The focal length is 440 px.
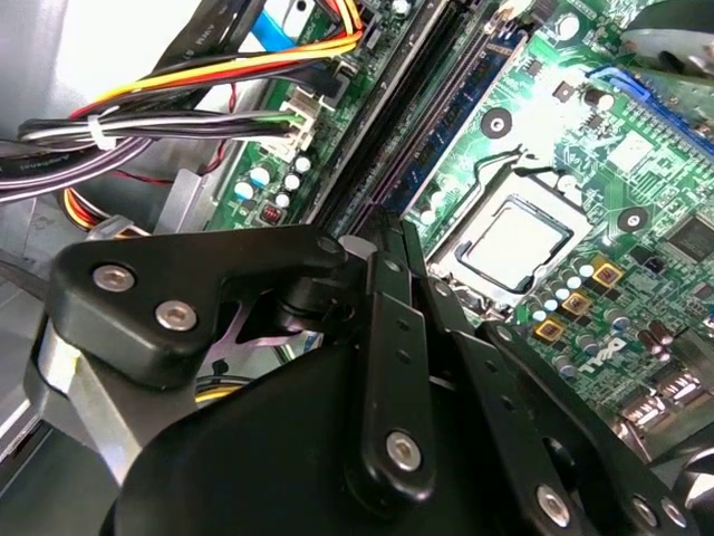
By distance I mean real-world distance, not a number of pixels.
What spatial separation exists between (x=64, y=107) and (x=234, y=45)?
12.1 cm

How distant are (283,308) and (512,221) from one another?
11.5 cm

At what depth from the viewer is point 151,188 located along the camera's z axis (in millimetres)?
206

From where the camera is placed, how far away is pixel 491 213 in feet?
0.605

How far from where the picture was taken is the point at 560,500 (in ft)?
0.223

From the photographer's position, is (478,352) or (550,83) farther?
(550,83)

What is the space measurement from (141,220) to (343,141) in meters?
0.112

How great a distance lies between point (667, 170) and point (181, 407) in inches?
7.73

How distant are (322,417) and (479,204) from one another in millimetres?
135

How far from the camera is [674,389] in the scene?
226 mm

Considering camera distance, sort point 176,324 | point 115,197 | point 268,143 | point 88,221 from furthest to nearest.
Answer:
point 115,197, point 88,221, point 268,143, point 176,324

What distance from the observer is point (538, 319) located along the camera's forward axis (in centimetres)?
20.7

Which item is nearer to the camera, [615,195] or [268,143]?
[268,143]

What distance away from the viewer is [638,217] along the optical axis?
18.7cm

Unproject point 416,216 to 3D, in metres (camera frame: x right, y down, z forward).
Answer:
(0.026, -0.021, 0.193)

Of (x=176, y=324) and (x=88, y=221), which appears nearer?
(x=176, y=324)

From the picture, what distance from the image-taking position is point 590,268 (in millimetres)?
192

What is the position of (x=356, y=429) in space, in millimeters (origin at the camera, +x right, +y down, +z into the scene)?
(0, 25, 67)

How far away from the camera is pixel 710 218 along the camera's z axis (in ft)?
0.608

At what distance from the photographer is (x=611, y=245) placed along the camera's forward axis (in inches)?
7.62

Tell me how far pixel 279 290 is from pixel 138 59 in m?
0.135

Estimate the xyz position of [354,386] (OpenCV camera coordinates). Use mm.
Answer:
(0, 22, 80)

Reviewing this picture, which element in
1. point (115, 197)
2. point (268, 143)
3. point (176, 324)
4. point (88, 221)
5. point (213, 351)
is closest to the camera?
point (176, 324)
